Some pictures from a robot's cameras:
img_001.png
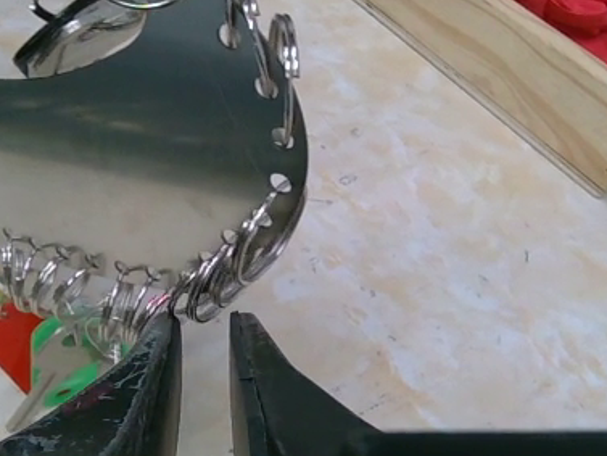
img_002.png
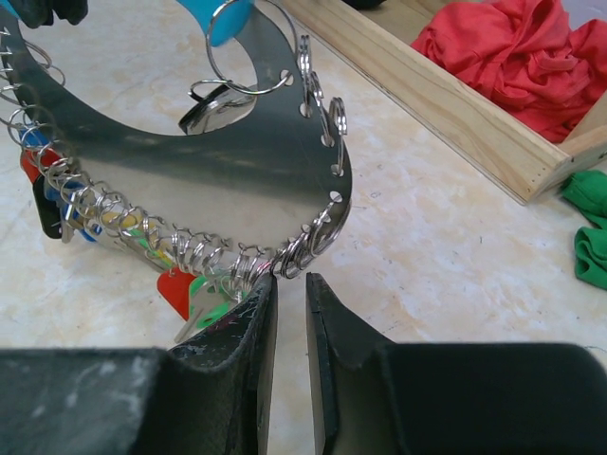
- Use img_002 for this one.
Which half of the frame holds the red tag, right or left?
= left
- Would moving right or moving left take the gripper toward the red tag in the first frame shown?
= left
